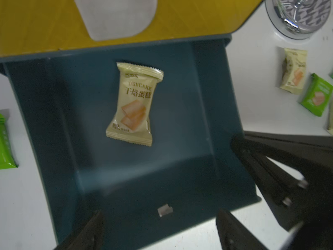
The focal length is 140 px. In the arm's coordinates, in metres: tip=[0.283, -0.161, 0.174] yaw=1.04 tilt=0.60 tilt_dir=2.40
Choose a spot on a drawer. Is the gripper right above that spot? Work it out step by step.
Drawer: pixel (221, 97)
Going straight down, the gripper lands at: (138, 176)
Error right in the picture ≈ 0.094 m
Error up in the picture ≈ 0.096 m
Picture right, in the arm's axes = (cos(yaw), sin(yaw)) = (cos(1.04), sin(1.04)) = (0.506, 0.862)
Picture up, in the arm's axes = (-sin(yaw), cos(yaw)) = (-0.862, 0.506)
Move = error right × picture right + error up × picture up = 0.094 × (0.506, 0.862) + 0.096 × (-0.862, 0.506) = (-0.035, 0.130) m
Target = tip + move = (0.283, -0.161) + (-0.035, 0.130) = (0.248, -0.031) m
Length of the move = √((-0.035)² + 0.130²) = 0.135 m
Lined up (within 0.02 m)? 0.135 ≥ 0.02, so no
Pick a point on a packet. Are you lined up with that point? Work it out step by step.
Packet: pixel (134, 104)
Going straight down, the gripper lands at: (138, 176)
Error right in the picture ≈ -0.007 m
Error up in the picture ≈ 0.093 m
Picture right, in the arm's axes = (cos(yaw), sin(yaw)) = (cos(1.04), sin(1.04)) = (0.506, 0.862)
Picture up, in the arm's axes = (-sin(yaw), cos(yaw)) = (-0.862, 0.506)
Move = error right × picture right + error up × picture up = -0.007 × (0.506, 0.862) + 0.093 × (-0.862, 0.506) = (-0.084, 0.041) m
Target = tip + move = (0.283, -0.161) + (-0.084, 0.041) = (0.199, -0.120) m
Length of the move = √((-0.084)² + 0.041²) = 0.093 m
Lined up (within 0.02 m)? 0.093 ≥ 0.02, so no
